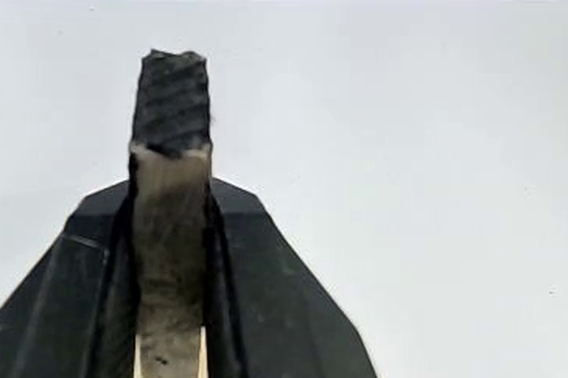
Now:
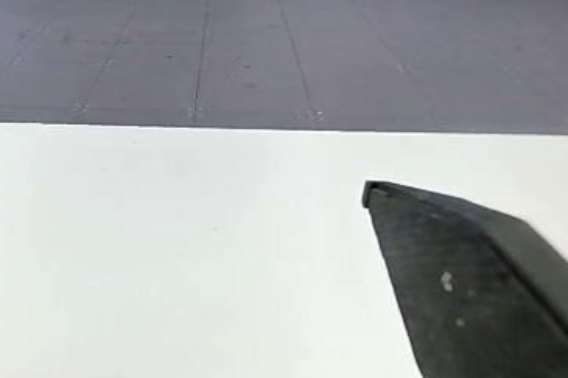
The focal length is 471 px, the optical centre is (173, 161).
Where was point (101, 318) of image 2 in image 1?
[54, 154]
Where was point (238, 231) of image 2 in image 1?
hidden
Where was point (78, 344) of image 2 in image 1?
[30, 174]
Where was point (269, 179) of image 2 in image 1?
[227, 41]
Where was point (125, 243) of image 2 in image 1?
[79, 95]
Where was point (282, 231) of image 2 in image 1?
[236, 82]
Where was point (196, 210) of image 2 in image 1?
hidden
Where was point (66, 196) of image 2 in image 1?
[20, 59]
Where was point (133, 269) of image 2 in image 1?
[86, 116]
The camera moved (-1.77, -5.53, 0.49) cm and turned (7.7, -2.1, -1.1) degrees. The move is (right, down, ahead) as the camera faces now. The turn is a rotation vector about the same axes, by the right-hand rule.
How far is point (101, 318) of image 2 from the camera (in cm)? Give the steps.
Same point in image 1: (54, 154)
Lens distortion: small
Corrected for the turn = (54, 154) rotated by (-7.7, 2.1, 1.1) degrees = (71, 215)
Disparity in y = 215 - 318 = -103 px
Pixels from centre = 215 - 161 = 54 px
Depth = (focal length * move down - pixels from centre * move ahead) / disparity = (471 * (-5.53) - 54 * 0.49) / (-103) = (-2604.63 - 26.46) / (-103) = -2631.09 / (-103) = 25.5 cm
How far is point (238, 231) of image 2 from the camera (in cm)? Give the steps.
Same point in image 1: hidden, so can't triangulate
Depth ≈ 31.0 cm
